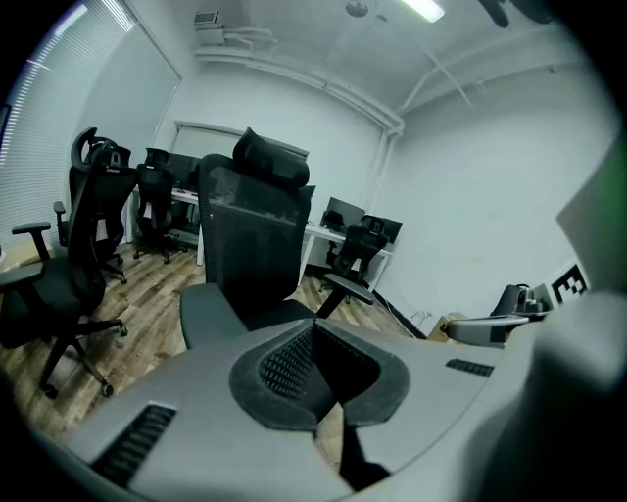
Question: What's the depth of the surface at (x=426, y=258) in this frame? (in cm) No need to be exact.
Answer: 151 cm.

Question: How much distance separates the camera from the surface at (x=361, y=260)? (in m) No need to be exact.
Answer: 1.69 m.

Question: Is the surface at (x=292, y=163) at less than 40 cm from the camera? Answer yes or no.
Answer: No.

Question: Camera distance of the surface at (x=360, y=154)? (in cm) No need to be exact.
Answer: 210 cm.

